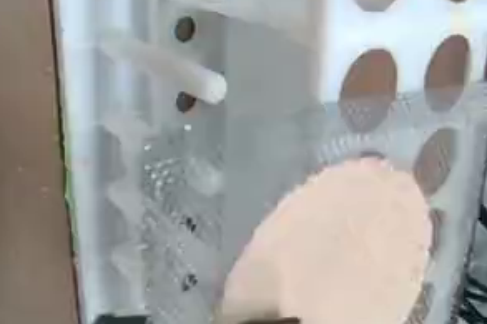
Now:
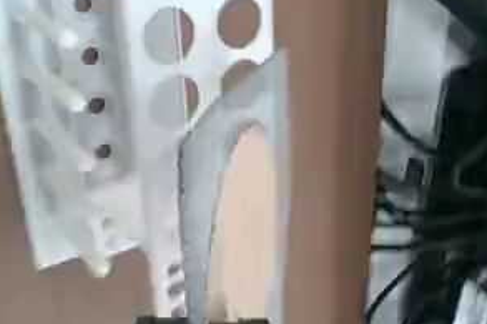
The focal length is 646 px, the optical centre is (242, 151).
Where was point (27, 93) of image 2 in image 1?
[109, 217]
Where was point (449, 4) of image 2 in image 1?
out of view
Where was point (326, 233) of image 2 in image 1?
out of view
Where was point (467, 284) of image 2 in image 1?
out of view
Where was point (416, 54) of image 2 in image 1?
out of view
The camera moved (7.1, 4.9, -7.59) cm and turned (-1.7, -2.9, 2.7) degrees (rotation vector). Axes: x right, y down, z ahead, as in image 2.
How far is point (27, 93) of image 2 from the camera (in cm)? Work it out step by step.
Match in image 1: (109, 217)
Lens distortion: small
With the camera's turn undone = (109, 217) rotated by (1.7, 2.9, -2.7) degrees = (146, 203)
Parallax in x = 146 - 27 = 119 px
Pixels from centre = 146 - 242 = -96 px
Depth = (focal length · move right - pixels from centre · move ahead) / parallax = (646 · 7.1 - (-96) · (-7.59)) / 119 = (4586.6 - 728.64) / 119 = 3857.96 / 119 = 32.4 cm
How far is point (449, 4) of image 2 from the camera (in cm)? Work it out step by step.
Match in image 1: out of view, so can't triangulate
Depth ≈ 44.6 cm
